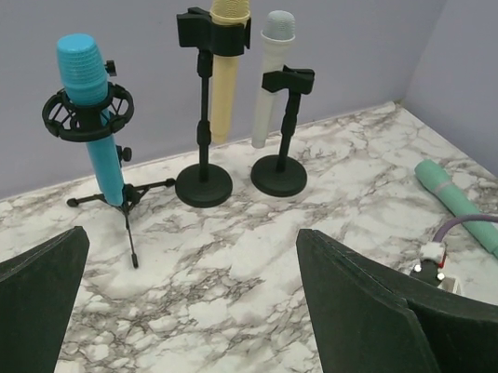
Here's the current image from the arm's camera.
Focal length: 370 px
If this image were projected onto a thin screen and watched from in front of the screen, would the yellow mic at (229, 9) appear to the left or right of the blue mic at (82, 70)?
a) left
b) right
b
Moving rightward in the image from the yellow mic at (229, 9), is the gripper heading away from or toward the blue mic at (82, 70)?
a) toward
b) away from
b
